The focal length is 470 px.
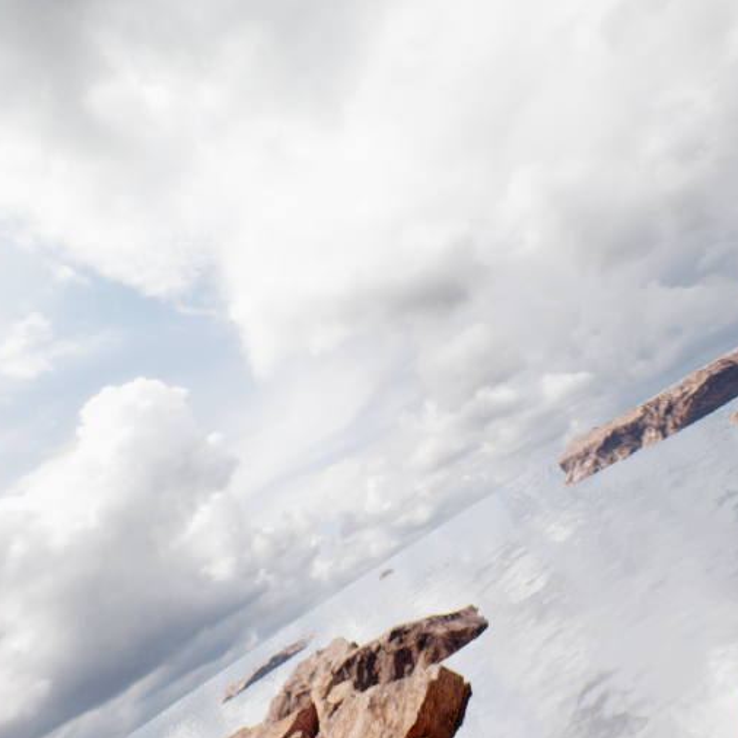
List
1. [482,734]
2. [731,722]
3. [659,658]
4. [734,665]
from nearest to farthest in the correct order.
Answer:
[731,722] → [734,665] → [659,658] → [482,734]

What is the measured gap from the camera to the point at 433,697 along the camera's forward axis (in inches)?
2816

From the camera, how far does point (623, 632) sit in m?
70.5

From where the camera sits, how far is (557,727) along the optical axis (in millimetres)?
58788

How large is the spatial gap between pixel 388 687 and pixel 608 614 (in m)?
38.0

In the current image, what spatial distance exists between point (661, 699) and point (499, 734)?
74.3 feet

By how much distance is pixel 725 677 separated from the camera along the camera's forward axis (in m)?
50.1

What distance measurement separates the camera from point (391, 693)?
7870cm

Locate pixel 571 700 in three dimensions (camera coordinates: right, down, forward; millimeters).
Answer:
(25460, 41873, 62323)

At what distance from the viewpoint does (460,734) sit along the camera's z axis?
7074 centimetres

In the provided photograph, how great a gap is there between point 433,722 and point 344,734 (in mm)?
19844

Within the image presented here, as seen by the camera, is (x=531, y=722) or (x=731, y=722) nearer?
(x=731, y=722)

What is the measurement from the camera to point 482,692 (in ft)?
261

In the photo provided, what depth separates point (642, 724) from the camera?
50.9m

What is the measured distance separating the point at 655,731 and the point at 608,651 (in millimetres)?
20173

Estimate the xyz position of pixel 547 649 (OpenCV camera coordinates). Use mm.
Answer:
(28951, 45542, 79646)

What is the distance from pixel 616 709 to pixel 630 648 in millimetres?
12353

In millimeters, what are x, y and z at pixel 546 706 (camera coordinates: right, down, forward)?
(23074, 44075, 64395)

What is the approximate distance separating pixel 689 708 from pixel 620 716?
776 cm

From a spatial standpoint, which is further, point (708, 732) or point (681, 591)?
point (681, 591)

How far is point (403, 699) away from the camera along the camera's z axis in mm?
76144

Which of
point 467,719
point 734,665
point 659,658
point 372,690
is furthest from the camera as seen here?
point 372,690

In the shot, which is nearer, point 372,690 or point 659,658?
point 659,658
